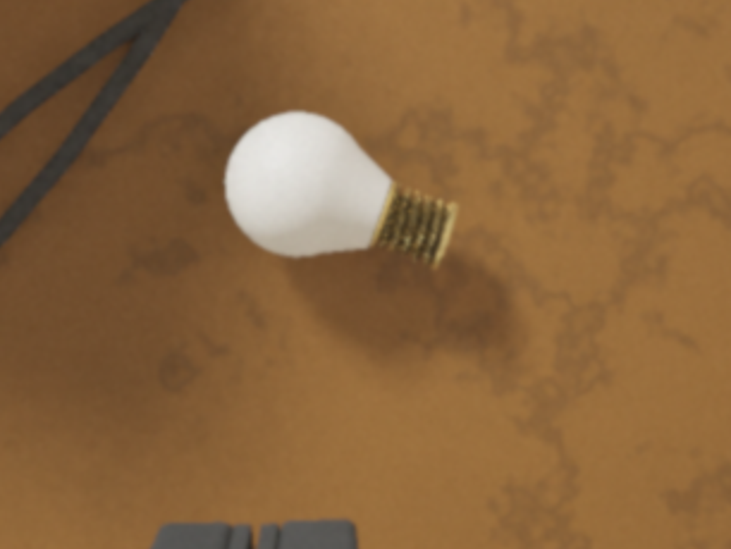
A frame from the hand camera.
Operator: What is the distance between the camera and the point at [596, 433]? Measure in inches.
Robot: The point at [596, 433] sits about 7.9 inches away.
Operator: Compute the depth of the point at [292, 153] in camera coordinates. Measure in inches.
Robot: Approximately 6.7 inches.
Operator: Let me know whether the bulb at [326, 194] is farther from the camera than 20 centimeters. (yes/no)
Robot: No.
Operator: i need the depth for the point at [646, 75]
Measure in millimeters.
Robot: That's 190 millimeters.
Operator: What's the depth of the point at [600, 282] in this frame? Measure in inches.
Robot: 7.8 inches.
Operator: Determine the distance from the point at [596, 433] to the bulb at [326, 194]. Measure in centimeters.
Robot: It comes to 8.1 centimeters.
